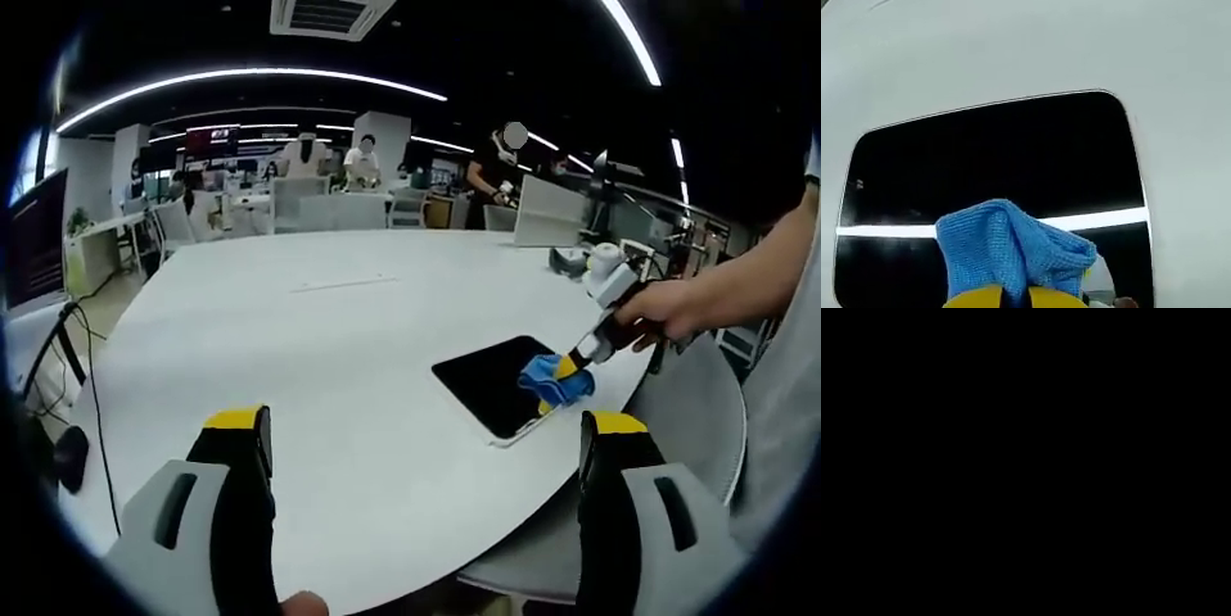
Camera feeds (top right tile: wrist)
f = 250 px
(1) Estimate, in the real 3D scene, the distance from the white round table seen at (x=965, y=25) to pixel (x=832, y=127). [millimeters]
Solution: about 187 mm
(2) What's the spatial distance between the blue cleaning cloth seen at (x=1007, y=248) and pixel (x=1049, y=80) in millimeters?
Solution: about 128 mm
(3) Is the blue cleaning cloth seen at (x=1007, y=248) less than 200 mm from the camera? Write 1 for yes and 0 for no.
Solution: 1
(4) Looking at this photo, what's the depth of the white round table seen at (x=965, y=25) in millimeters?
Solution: about 243 mm
